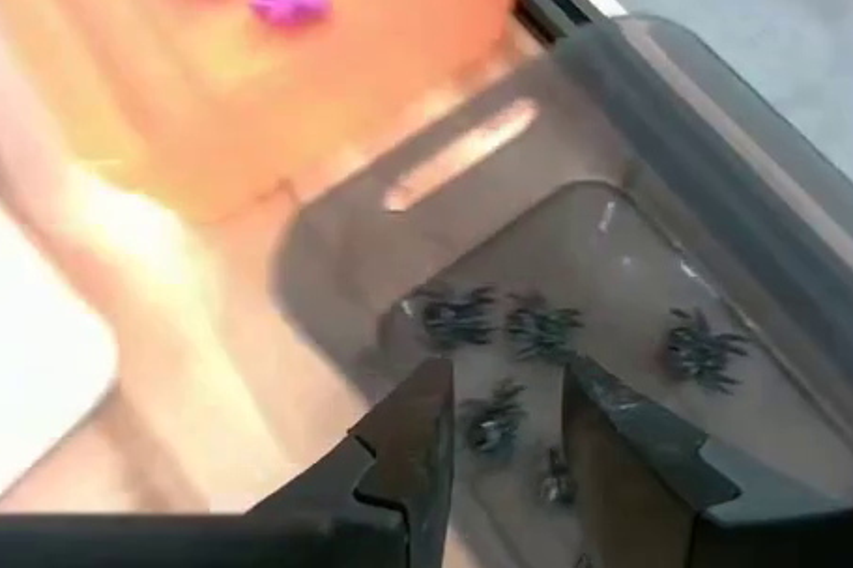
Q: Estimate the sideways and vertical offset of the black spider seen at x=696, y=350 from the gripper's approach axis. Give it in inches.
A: 3.0 in right, 1.7 in down.
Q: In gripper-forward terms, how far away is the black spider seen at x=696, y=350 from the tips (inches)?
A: 4.1 in.
